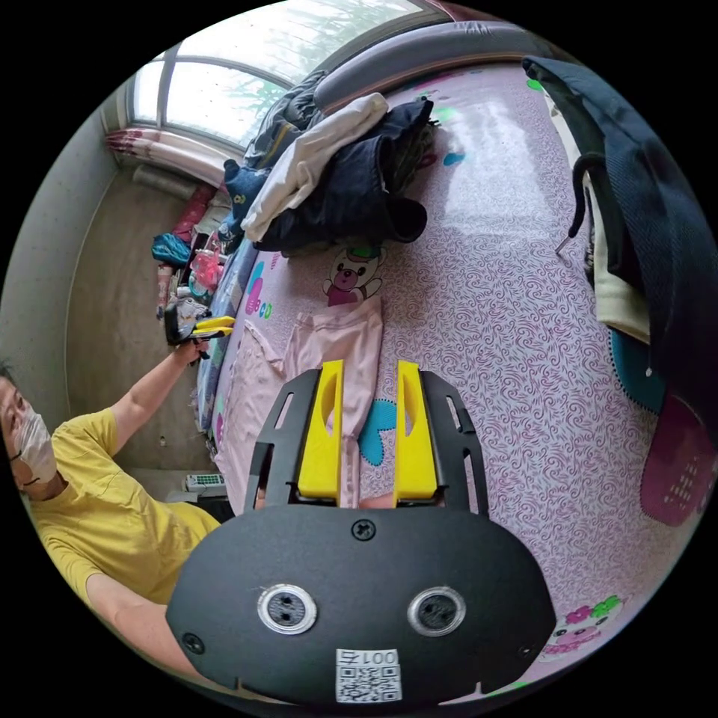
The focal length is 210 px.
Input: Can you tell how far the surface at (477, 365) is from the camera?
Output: 6 in
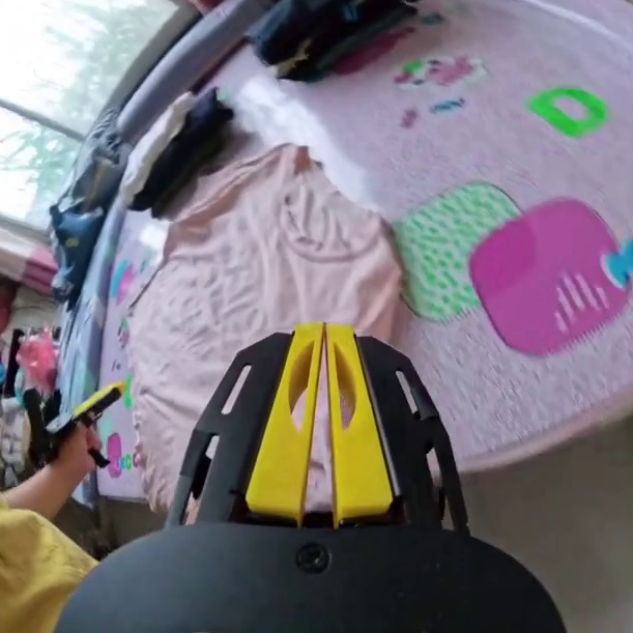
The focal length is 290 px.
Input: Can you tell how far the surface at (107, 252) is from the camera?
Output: 40 in
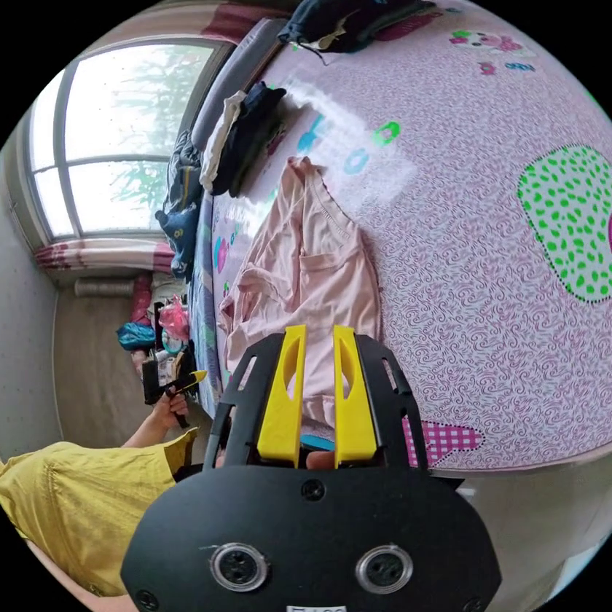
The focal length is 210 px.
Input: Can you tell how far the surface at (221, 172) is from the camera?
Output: 22 in
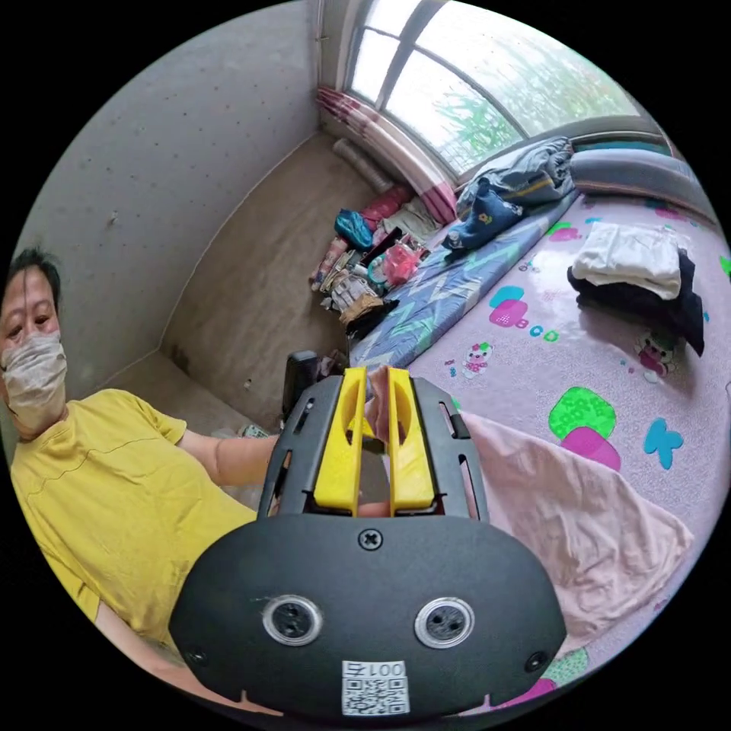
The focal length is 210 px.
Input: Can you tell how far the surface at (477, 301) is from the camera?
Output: 32 in
